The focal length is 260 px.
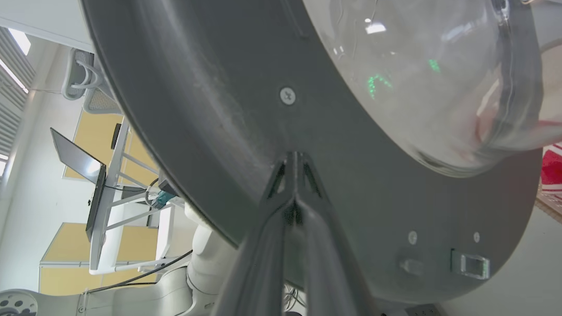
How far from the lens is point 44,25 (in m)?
0.627

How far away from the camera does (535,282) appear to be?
0.454 metres

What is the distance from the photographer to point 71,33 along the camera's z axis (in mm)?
662

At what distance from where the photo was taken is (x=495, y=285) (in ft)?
1.662
